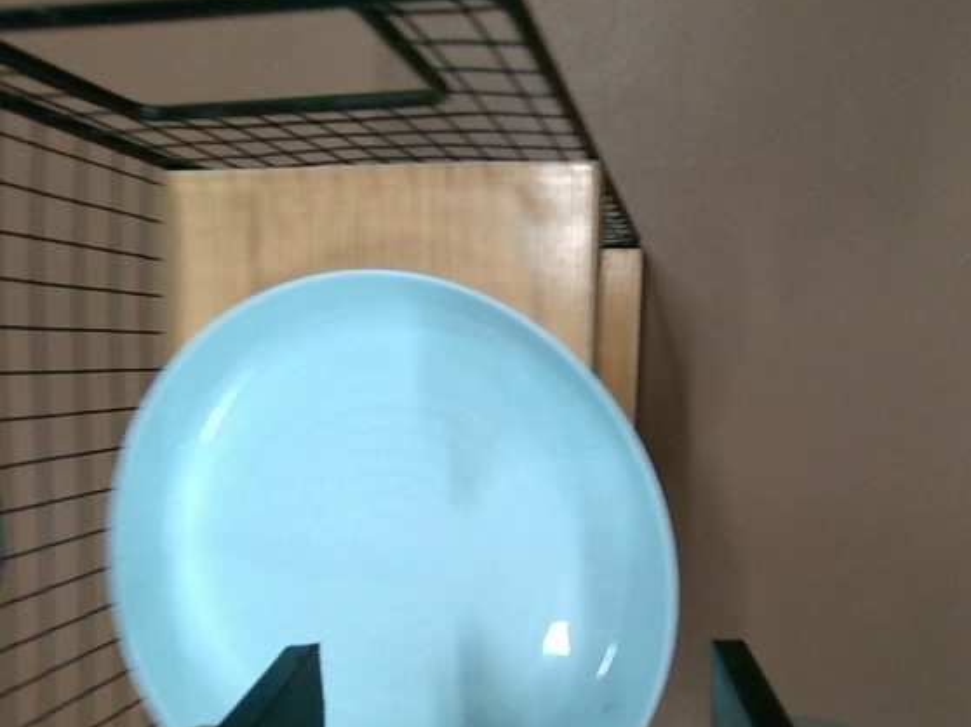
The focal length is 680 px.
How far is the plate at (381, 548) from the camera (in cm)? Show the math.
True span ≈ 15.8 cm
Opposite edges: (108, 546), (674, 546)
Apparent span = 674 - 108 = 566 px
Depth = focal length · true span / apparent span = 680 · 15.8 / 566 = 19.0 cm
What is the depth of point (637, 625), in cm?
17.7
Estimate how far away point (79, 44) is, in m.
0.417
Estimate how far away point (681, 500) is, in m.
0.358
